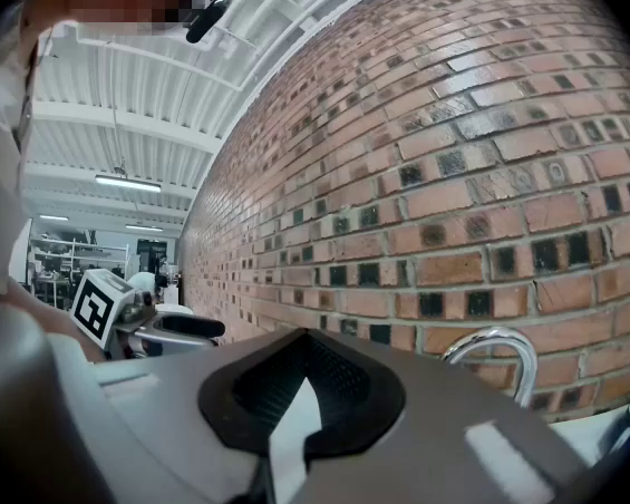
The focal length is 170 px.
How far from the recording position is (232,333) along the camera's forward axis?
0.845 metres

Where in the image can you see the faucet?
[525,361]

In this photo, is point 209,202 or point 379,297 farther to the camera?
point 209,202

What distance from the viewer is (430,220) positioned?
26.4 cm

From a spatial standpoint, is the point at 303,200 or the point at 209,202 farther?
the point at 209,202

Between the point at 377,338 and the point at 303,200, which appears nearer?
the point at 377,338

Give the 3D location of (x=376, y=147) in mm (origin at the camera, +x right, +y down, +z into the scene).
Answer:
(143, -237, 339)

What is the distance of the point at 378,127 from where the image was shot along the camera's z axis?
33.4cm

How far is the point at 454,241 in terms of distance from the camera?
237 millimetres

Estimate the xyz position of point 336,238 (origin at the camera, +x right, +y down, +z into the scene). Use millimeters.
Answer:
(52, -34, 406)

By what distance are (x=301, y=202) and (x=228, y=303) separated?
77.5cm

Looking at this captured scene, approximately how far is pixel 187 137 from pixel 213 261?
1.768 metres

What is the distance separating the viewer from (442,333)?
0.236m

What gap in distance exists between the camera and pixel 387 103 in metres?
0.313

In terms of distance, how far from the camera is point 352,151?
15.05 inches

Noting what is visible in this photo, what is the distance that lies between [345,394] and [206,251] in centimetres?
166.4

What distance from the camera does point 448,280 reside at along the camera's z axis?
0.239 metres

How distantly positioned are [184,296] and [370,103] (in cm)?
385.3
